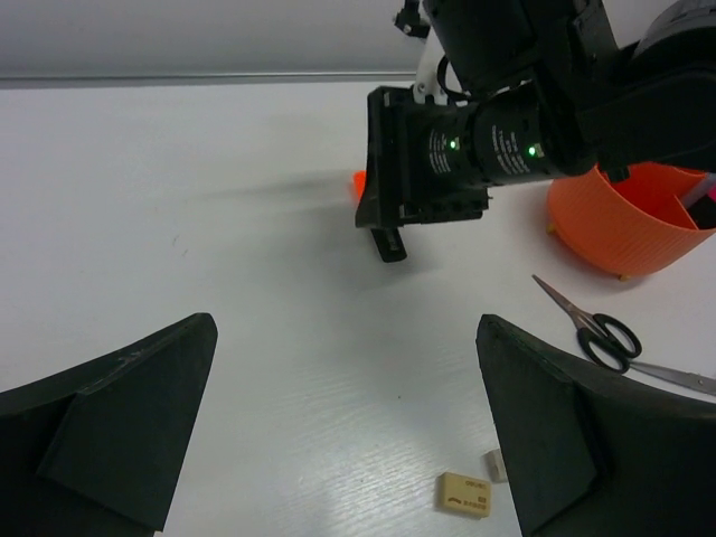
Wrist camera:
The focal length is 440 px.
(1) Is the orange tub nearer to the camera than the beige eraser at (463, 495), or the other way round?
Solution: the beige eraser
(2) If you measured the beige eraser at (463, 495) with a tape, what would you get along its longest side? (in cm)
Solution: 3.5 cm
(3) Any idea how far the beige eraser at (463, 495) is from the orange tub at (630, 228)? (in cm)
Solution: 26.9 cm
